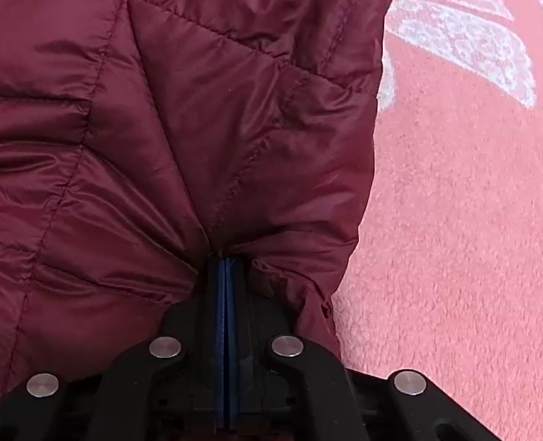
Point column 26, row 348: more than 49 millimetres from the lens or not? Answer in JSON. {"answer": true}
Give me the range from the camera to point column 22, row 35. (in mm) A rough figure will do. Answer in JSON. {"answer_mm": 88}
Give me the range from the camera to point column 399, row 377. (in mm) A rough figure will do. Answer in JSON. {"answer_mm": 72}
